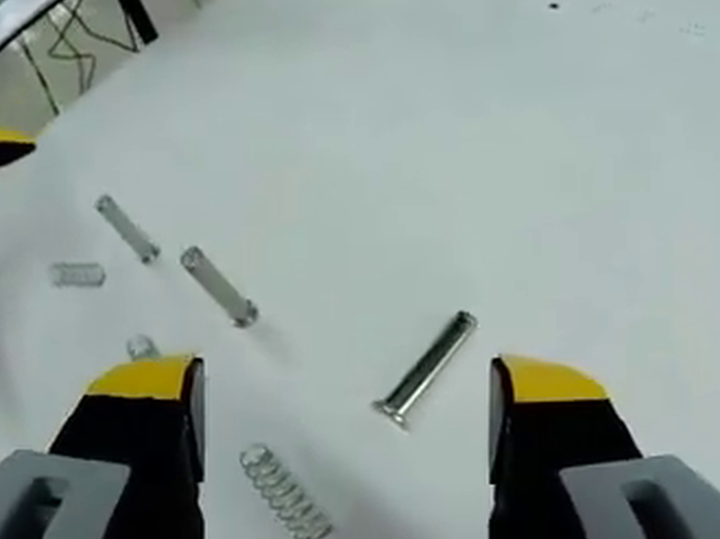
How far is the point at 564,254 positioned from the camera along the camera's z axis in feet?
0.718

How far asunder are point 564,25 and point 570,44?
35mm

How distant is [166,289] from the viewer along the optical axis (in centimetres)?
27.5

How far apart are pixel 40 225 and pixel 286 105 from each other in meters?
0.262

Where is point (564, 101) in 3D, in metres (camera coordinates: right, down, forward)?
(0.141, -0.107, 0.276)

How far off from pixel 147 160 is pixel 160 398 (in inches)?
13.37

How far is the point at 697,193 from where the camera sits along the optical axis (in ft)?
0.685

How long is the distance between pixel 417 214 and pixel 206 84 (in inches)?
11.51

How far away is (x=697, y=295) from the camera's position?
0.181 meters

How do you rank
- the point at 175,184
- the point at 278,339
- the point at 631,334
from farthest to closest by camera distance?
the point at 175,184 > the point at 278,339 > the point at 631,334

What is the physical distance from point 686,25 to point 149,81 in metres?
0.569

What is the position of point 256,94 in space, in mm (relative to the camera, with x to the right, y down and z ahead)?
(-92, -153, 382)

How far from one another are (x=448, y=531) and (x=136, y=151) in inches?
15.28

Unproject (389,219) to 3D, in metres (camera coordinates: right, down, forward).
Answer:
(0.017, -0.028, 0.262)

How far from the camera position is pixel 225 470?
20.1 centimetres

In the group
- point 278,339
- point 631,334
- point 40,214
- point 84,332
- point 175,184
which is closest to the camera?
point 631,334

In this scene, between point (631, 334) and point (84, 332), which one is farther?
point (84, 332)

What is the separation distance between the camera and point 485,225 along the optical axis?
0.242 metres

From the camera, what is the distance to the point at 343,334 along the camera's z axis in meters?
0.228

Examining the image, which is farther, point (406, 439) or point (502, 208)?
point (502, 208)

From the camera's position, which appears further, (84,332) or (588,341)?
(84,332)

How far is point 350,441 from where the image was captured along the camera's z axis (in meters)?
0.197

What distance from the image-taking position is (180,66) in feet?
1.531
